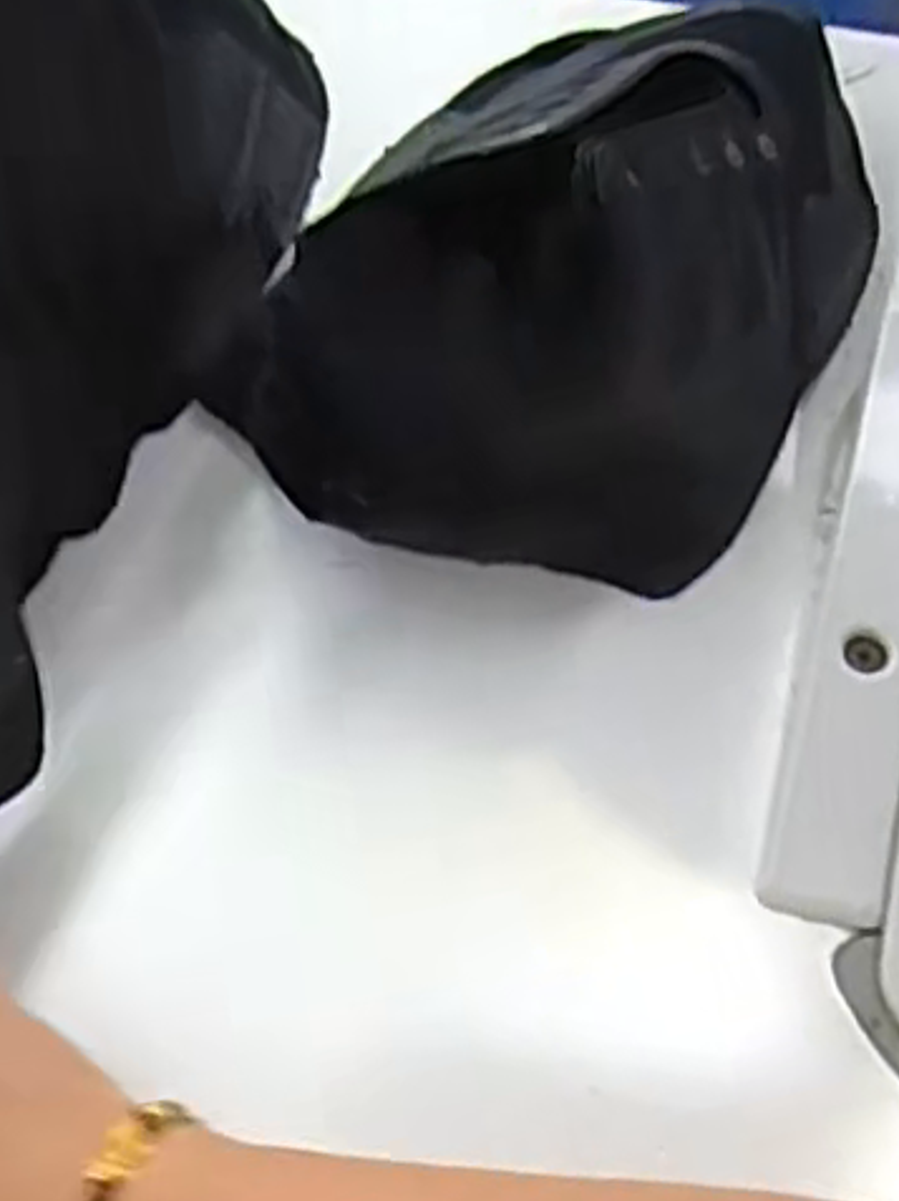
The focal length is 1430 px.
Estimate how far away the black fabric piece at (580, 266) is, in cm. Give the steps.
Endpoints: (221, 355), (835, 350)
True size: about 19.1 cm
Size in pixels = sqrt((835 - 221)^2 + (355 - 350)^2) = 614 px
Distance from the camera = focal length * true size / size in pixels = 1430 * 19.1 / 614 = 44.5 cm
